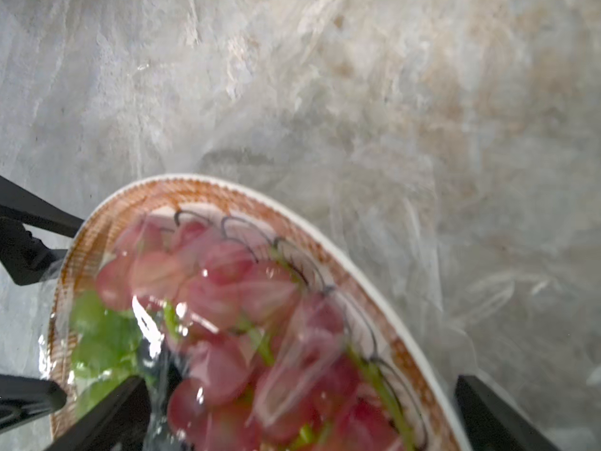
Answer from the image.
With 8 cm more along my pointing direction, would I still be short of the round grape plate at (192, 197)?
no

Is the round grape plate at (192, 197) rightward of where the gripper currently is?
no

